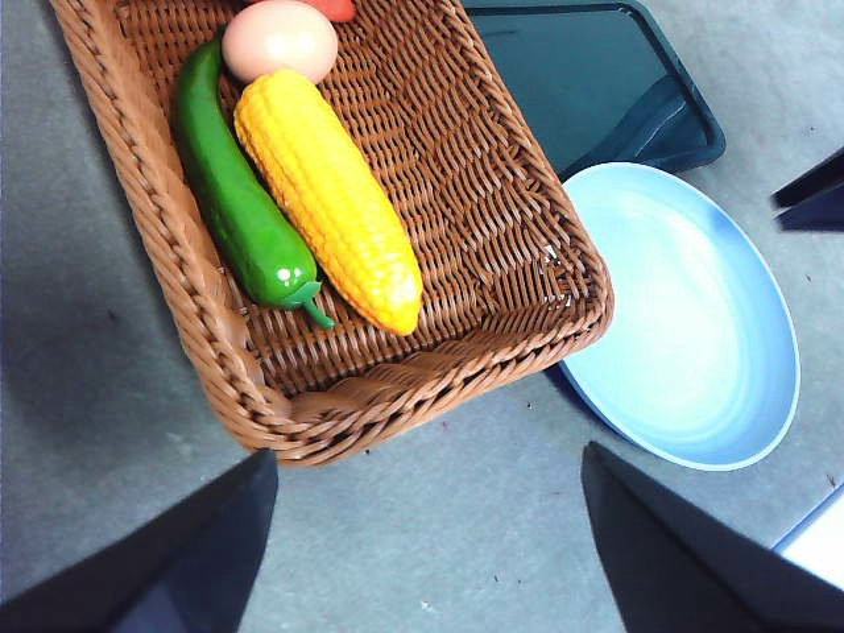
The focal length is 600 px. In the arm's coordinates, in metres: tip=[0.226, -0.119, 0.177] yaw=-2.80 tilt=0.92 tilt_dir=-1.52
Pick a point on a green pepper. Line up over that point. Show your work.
Green pepper: pixel (239, 198)
Where the gripper would land: (300, 562)
Gap right in the picture ≈ -0.051 m
Gap up in the picture ≈ 0.143 m
Picture right, in the arm's axes = (cos(yaw), sin(yaw)) = (cos(-2.80), sin(-2.80)) = (-0.942, -0.335)
Picture up, in the arm's axes = (-sin(yaw), cos(yaw)) = (0.335, -0.942)
Move = gap right * picture right + gap up * picture up = -0.051 * (-0.942, -0.335) + 0.143 * (0.335, -0.942) = (0.096, -0.118) m
New position = tip + move = (0.226, -0.119) + (0.096, -0.118) = (0.322, -0.237) m
Distance to move = sqrt(0.096^2 + (-0.118)^2) = 0.152 m
Lined up already (within 0.02 m)? 0.152 >= 0.02, so no
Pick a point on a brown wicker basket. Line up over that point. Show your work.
Brown wicker basket: pixel (528, 198)
Where the gripper would land: (300, 562)
Gap right in the picture ≈ 0.092 m
Gap up in the picture ≈ 0.176 m
Picture right, in the arm's axes = (cos(yaw), sin(yaw)) = (cos(-2.80), sin(-2.80)) = (-0.942, -0.335)
Picture up, in the arm's axes = (-sin(yaw), cos(yaw)) = (0.335, -0.942)
Move = gap right * picture right + gap up * picture up = 0.092 * (-0.942, -0.335) + 0.176 * (0.335, -0.942) = (-0.028, -0.197) m
New position = tip + move = (0.226, -0.119) + (-0.028, -0.197) = (0.198, -0.316) m
Distance to move = sqrt((-0.028)^2 + (-0.197)^2) = 0.199 m
Lined up already (within 0.02 m)? 0.199 >= 0.02, so no
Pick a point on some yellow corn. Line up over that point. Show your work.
Yellow corn: pixel (331, 198)
Where the gripper would land: (300, 562)
Gap right in the picture ≈ -0.012 m (measured parallel to the ground, though from here the point appears right of the landing spot)
Gap up in the picture ≈ 0.144 m
Picture right, in the arm's axes = (cos(yaw), sin(yaw)) = (cos(-2.80), sin(-2.80)) = (-0.942, -0.335)
Picture up, in the arm's axes = (-sin(yaw), cos(yaw)) = (0.335, -0.942)
Move = gap right * picture right + gap up * picture up = -0.012 * (-0.942, -0.335) + 0.144 * (0.335, -0.942) = (0.060, -0.132) m
New position = tip + move = (0.226, -0.119) + (0.060, -0.132) = (0.286, -0.251) m
Distance to move = sqrt(0.060^2 + (-0.132)^2) = 0.145 m
Lined up already (within 0.02 m)? 0.145 >= 0.02, so no
